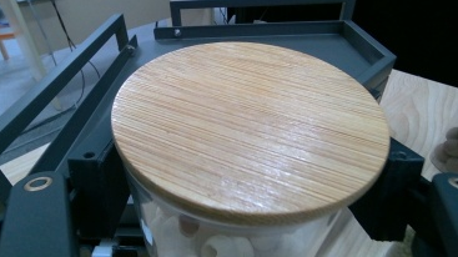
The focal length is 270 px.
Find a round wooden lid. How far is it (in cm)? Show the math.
Pixel: (251, 129)
Endpoints: (114, 134), (388, 134)
Size in the image = 388 - 114 = 274 px
True size ≈ 6.7 cm
Distance from the camera = focal length * true size / size in the image = 270 * 6.7 / 274 = 6.6 cm
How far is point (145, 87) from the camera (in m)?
0.079
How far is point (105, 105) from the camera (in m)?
0.249
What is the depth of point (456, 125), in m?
0.377
